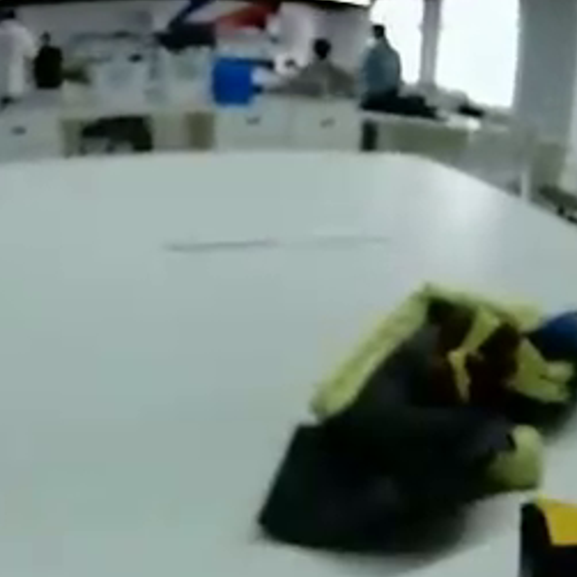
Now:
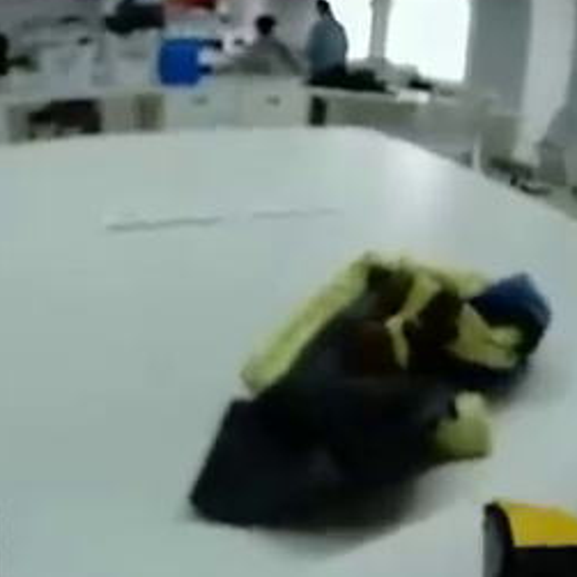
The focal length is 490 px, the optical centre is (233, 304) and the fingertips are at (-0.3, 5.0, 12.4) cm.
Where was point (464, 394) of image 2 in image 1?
[520, 426]
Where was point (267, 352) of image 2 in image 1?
[335, 381]
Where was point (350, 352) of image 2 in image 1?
[415, 383]
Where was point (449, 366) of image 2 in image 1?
[507, 399]
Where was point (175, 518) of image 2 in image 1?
[240, 538]
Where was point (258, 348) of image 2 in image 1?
[326, 376]
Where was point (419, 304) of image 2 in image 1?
[480, 338]
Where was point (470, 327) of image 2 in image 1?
[527, 362]
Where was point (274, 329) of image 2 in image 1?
[342, 359]
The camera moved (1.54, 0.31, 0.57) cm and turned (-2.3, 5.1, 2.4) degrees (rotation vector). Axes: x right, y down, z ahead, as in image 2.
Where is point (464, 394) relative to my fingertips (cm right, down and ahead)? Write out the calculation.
Same point in image 1: (520, 426)
Lens distortion: too large to triangulate
Depth: about 26.8 cm
Right of the camera: about 13.9 cm
Down from the camera: about 5.4 cm
From the fingertips = (right, down, depth) - fingertips = (13.9, 5.4, 26.8) - (-0.3, 5.0, 12.4) = (14.2, 0.4, 14.4) cm
Between the fingers? no
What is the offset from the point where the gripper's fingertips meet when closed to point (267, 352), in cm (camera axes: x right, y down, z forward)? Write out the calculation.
Same point in image 1: (335, 381)
Lens distortion: small
With the camera's turn undone = (335, 381) rotated by (2.3, -5.1, -2.4) degrees = (292, 357)
Disparity in x = 292 - 267 = 25 px
Pixels from centre = 292 - 233 = 59 px
Depth = (focal length * move right - pixels from centre * move ahead) / disparity = (490 * 1.54 - 59 * 0.57) / 25 = (754.6 - 33.63) / 25 = 720.97 / 25 = 28.8 cm
Right of the camera = (x - centre x) * depth / focal length = (267 - 233) * 28.8 / 490 = 2.0 cm
Down from the camera = (y - centre y) * depth / focal length = (352 - 304) * 28.8 / 490 = 2.8 cm
From the fingertips = (right, down, depth) - fingertips = (2.0, 2.8, 28.8) - (-0.3, 5.0, 12.4) = (2.3, -2.2, 16.4) cm
Between the fingers? no
